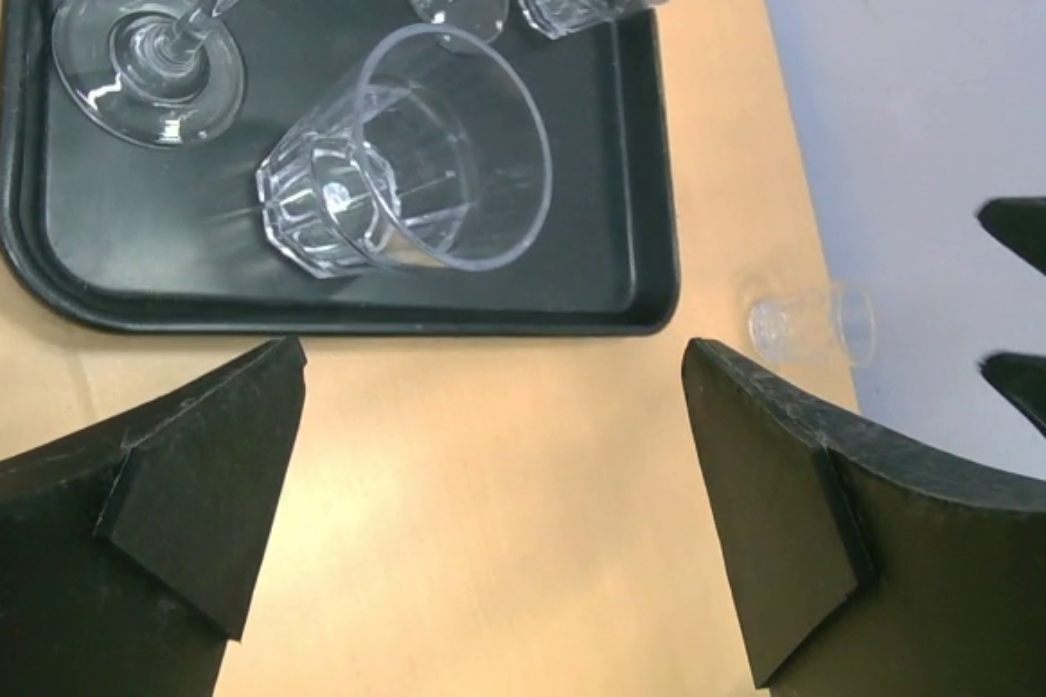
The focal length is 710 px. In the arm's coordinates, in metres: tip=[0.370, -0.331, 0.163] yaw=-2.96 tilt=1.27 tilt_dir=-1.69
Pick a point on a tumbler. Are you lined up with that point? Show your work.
Tumbler: pixel (408, 158)
Where the gripper would land, going straight down: (219, 397)
Gap right in the picture ≈ 0.054 m
Gap up in the picture ≈ 0.099 m
Picture right, in the arm's axes = (cos(yaw), sin(yaw)) = (cos(-2.96), sin(-2.96)) = (-0.984, -0.181)
Picture up, in the arm's axes = (-sin(yaw), cos(yaw)) = (0.181, -0.984)
Move = gap right × picture right + gap up × picture up = 0.054 × (-0.984, -0.181) + 0.099 × (0.181, -0.984) = (-0.035, -0.107) m
New position = tip + move = (0.370, -0.331) + (-0.035, -0.107) = (0.335, -0.438) m
Distance to move = √((-0.035)² + (-0.107)²) = 0.113 m
Lined up (within 0.02 m)? 0.113 ≥ 0.02, so no
